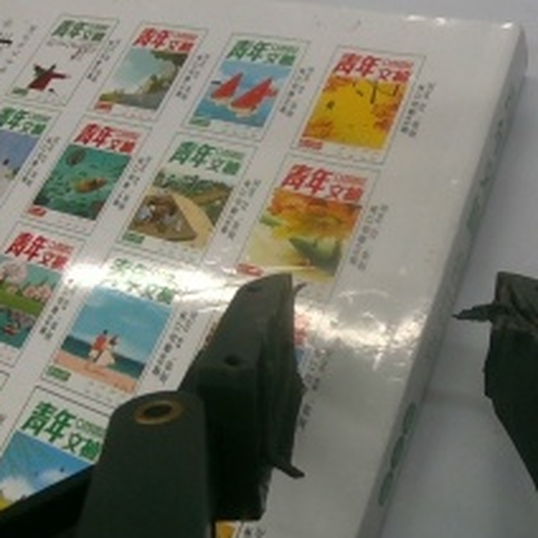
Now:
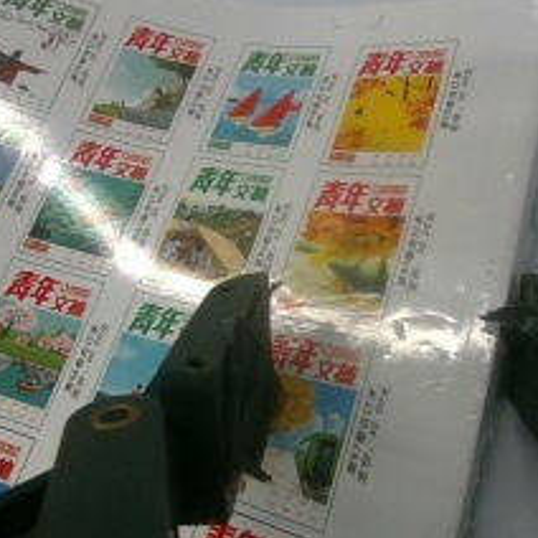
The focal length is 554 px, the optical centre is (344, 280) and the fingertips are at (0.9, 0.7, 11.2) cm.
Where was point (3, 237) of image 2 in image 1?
[13, 206]
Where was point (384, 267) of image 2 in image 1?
[338, 247]
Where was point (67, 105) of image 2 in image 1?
[80, 98]
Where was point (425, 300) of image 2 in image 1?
[371, 279]
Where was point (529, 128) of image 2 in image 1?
[476, 143]
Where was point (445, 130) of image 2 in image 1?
[404, 134]
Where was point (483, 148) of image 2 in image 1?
[435, 155]
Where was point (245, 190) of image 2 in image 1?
[219, 163]
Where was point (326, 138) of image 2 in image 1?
[297, 125]
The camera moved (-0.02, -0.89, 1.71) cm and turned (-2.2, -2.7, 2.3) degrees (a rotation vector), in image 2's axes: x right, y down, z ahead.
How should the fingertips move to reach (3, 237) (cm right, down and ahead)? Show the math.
Same point in image 1: (13, 206)
Lens distortion: small
Without the rotation = (13, 206) rotated by (2.2, 2.7, -2.3) degrees = (43, 199)
Shift in x = 43 - 3 = 40 px
Pixels from centre = 43 - 344 = -301 px
Depth = (focal length · move right - pixels from centre · move ahead) / shift = (554 · (-0.02) - (-301) · 1.71) / 40 = (-11.08 - (-514.71)) / 40 = 503.63 / 40 = 12.6 cm
Right of the camera = (x - centre x) · depth / focal length = (3 - 344) · 12.6 / 554 = -7.8 cm
Down from the camera = (y - centre y) · depth / focal length = (237 - 280) · 12.6 / 554 = -1.0 cm
From the fingertips = (right, down, depth) - fingertips = (-7.8, -1.0, 12.6) - (0.9, 0.7, 11.2) = (-8.7, -1.7, 1.4) cm
Is that point where the fingertips would close? no
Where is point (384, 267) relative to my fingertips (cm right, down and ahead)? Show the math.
Same point in image 1: (338, 247)
Lens distortion: small
Without the rotation = (338, 247) rotated by (2.2, 2.7, -2.3) degrees = (362, 225)
Shift in y = 225 - 267 = -42 px
Pixels from centre = 225 - 280 = -55 px
Depth = (focal length · move down - pixels from centre · move ahead) / shift = (554 · (-0.89) - (-55) · 1.71) / (-42) = (-493.06 - (-94.05)) / (-42) = -399.01 / (-42) = 9.5 cm
Right of the camera = (x - centre x) · depth / focal length = (384 - 344) · 9.5 / 554 = 0.7 cm
Down from the camera = (y - centre y) · depth / focal length = (267 - 280) · 9.5 / 554 = -0.2 cm
From the fingertips = (right, down, depth) - fingertips = (0.7, -0.2, 9.5) - (0.9, 0.7, 11.2) = (-0.2, -0.9, -1.7) cm
Is that point where the fingertips would close? maybe
